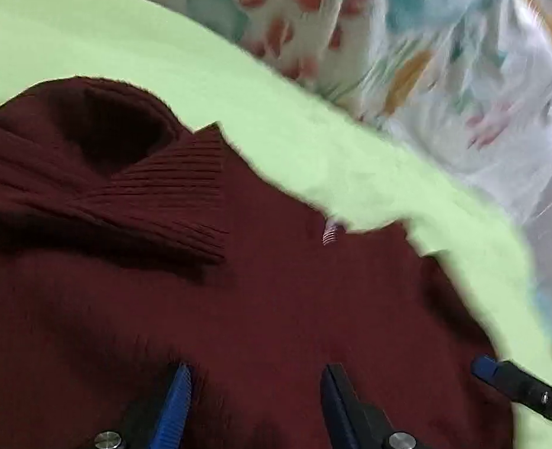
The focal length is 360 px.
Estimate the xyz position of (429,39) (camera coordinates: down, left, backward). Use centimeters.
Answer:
(-28.0, -22.7, -46.0)

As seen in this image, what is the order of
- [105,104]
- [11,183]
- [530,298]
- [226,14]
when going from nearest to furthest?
[11,183] < [105,104] < [226,14] < [530,298]

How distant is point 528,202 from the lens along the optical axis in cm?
81.7

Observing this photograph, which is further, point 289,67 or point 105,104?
point 289,67

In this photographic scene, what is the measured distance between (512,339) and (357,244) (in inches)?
14.82

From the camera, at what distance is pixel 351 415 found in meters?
0.085

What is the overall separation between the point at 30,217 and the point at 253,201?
0.496 feet

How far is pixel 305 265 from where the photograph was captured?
0.250 meters

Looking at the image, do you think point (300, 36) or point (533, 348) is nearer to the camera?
point (300, 36)

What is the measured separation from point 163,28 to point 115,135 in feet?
0.652

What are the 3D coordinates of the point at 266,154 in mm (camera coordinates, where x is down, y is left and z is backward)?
(-64, 8, -332)

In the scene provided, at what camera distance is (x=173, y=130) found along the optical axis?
0.198m

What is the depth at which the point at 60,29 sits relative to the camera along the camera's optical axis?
0.796 feet

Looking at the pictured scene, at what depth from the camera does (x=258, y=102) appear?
0.368 meters

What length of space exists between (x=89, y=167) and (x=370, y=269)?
0.232 meters

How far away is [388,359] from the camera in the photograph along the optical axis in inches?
9.93

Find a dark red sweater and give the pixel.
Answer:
(120, 328)

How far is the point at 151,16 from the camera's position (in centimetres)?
32.0
